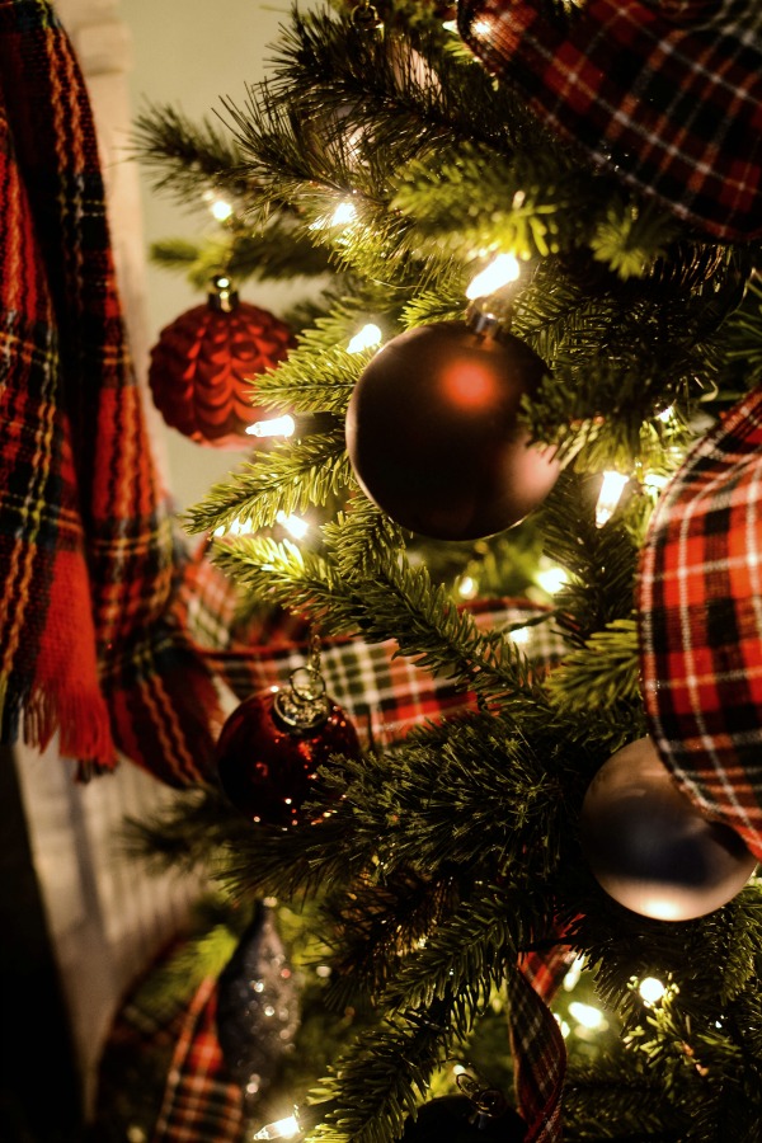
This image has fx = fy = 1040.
What is the distance between the camera and the artificial pine branch seen at (277, 484)? Use cm.
37.4
